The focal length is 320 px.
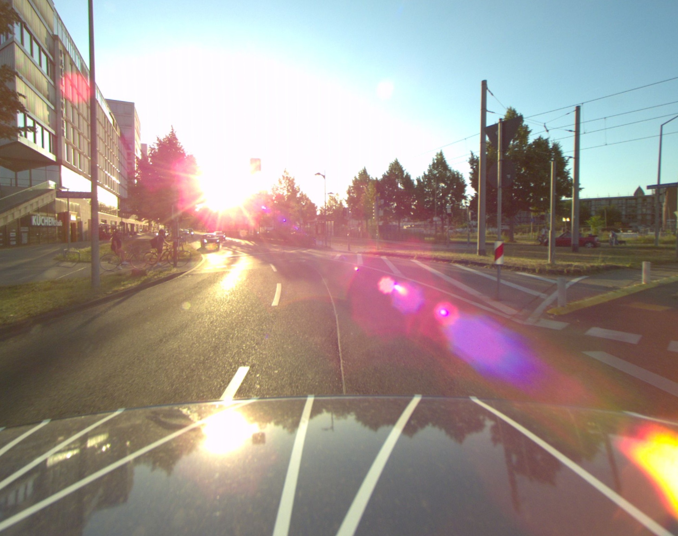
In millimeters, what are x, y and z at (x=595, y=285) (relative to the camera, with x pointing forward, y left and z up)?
(9295, -6858, -413)

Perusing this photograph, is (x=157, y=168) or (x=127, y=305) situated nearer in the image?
(x=127, y=305)

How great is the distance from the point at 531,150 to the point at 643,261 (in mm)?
24856

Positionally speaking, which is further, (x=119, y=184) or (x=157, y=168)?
(x=119, y=184)

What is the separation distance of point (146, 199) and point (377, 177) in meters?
44.9

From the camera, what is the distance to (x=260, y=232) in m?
45.4

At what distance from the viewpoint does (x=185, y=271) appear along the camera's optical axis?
45.9ft

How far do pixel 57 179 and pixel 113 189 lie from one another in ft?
114

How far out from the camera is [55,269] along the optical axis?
13661 mm

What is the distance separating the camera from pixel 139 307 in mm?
7381

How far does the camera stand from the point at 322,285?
1010 cm

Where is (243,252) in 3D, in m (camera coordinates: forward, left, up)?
(24.16, 7.61, 1.20)

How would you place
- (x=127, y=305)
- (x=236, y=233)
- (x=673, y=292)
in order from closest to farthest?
(x=127, y=305) → (x=673, y=292) → (x=236, y=233)

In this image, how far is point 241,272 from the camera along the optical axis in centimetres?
1346

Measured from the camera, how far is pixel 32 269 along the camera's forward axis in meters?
13.3

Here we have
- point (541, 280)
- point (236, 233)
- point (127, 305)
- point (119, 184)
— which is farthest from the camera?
point (119, 184)

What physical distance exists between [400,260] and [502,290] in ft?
26.4

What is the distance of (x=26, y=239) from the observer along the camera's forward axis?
1095 inches

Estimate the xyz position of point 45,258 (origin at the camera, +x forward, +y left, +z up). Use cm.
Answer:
(1839, 1862, 57)

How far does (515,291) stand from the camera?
8661 mm

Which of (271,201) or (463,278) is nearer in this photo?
(463,278)

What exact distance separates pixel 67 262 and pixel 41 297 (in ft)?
33.7

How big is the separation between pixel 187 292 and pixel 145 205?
23242 mm
